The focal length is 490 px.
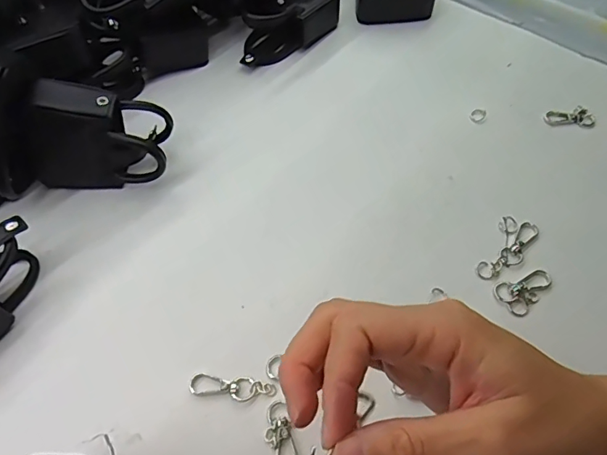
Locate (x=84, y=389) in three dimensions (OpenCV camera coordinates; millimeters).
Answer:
(-139, 103, 313)

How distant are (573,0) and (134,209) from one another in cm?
49.0

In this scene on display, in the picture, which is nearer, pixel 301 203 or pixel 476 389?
pixel 476 389

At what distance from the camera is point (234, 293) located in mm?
363

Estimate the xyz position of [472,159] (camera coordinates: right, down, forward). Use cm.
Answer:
(13.5, -5.4, 39.1)

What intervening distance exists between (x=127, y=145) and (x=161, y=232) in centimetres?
7.1

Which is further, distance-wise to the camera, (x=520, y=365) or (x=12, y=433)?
(x=12, y=433)

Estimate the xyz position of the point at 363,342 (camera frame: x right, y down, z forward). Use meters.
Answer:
(0.022, 0.042, 0.181)

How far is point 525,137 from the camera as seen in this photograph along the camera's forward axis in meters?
0.403

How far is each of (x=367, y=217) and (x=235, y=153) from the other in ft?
0.411

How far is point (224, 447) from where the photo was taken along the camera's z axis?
0.289 metres

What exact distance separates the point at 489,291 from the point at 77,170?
31.0 cm

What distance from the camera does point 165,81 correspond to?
0.452 meters

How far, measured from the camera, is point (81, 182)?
379 millimetres

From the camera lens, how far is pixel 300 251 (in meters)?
0.379

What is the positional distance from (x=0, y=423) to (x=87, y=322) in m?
0.076

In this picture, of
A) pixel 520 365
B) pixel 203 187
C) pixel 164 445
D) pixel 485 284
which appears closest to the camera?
pixel 520 365

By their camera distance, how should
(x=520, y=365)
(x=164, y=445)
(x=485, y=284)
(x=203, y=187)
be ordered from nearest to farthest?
(x=520, y=365) → (x=164, y=445) → (x=485, y=284) → (x=203, y=187)

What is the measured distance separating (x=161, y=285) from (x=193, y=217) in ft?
0.197

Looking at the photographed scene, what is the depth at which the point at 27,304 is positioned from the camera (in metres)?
0.338

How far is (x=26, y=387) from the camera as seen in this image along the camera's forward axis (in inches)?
12.18

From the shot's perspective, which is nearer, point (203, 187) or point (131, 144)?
point (131, 144)

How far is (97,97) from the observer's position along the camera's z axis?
0.347 m
